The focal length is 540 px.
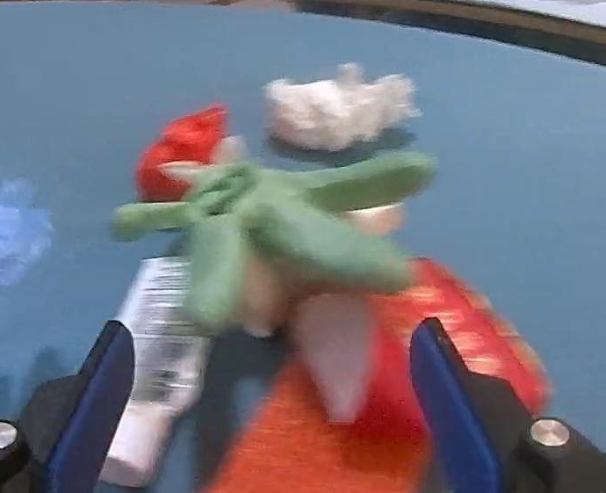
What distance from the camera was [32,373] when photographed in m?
0.237

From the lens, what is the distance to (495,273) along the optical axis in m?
0.265

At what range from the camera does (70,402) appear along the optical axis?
0.267ft

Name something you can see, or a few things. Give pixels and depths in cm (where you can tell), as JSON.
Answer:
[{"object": "flattened white tube", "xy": [156, 361], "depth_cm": 22.7}, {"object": "red wad", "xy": [180, 139], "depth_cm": 30.8}, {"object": "green glove", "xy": [273, 221]}, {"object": "white crumpled tissue", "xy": [342, 106], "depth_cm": 33.2}]

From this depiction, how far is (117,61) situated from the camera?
1.671 feet

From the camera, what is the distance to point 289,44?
0.495 meters

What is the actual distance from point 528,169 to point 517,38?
0.311 m

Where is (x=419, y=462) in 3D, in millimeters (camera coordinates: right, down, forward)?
(43, 80, 184)

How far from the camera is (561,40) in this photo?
529 mm

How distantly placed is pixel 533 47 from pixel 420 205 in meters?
0.372

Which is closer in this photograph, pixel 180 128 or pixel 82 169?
pixel 180 128

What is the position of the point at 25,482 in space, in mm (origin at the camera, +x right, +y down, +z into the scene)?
(-38, 35, 65)

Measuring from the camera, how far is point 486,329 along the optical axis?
203mm

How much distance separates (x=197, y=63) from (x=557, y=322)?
1.287 ft

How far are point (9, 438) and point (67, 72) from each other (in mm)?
524

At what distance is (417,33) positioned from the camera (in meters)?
0.494

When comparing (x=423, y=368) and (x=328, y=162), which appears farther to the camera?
(x=328, y=162)
